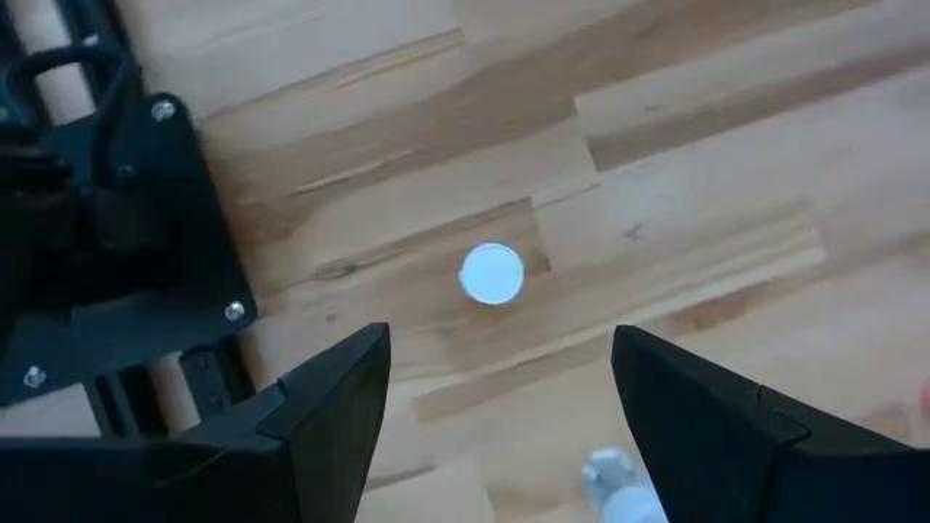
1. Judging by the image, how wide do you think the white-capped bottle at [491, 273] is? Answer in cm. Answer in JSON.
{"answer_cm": 2.9}
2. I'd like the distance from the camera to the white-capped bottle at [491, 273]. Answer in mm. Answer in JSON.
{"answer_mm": 202}
